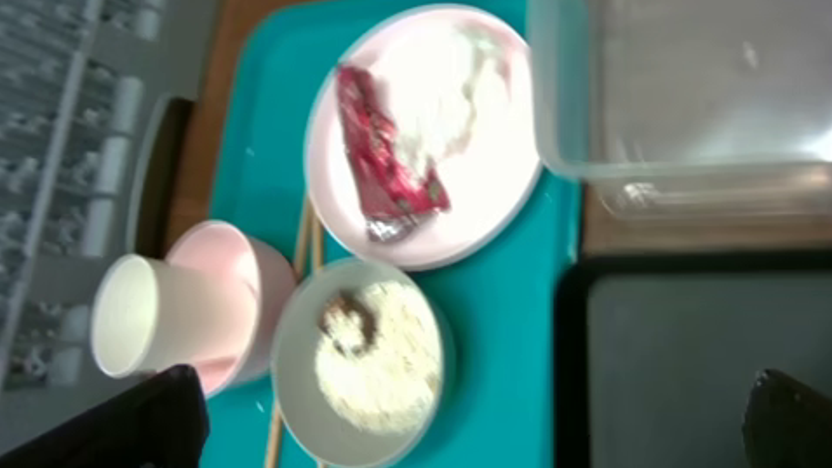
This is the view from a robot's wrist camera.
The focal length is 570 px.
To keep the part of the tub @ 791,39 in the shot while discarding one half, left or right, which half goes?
Left.
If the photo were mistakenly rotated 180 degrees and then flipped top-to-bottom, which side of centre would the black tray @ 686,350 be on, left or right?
Left.
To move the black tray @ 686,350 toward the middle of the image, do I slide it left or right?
Left.
